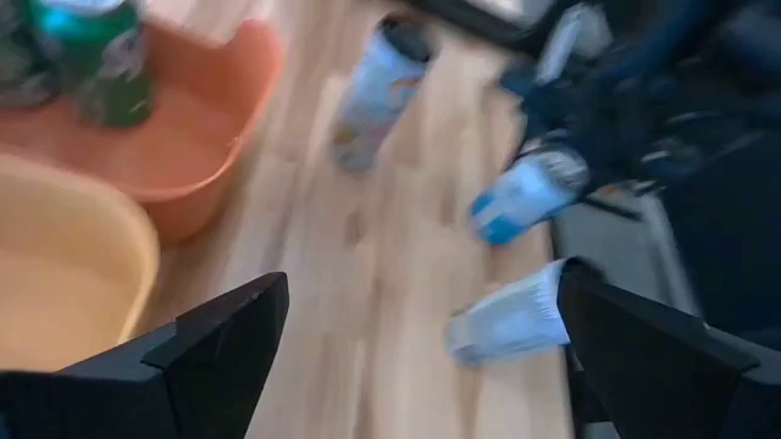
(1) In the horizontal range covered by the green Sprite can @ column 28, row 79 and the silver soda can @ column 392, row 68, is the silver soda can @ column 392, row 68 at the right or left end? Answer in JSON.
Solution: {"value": "right"}
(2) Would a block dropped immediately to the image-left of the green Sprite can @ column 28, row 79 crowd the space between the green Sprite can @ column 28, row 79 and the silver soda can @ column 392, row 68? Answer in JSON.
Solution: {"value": "no"}
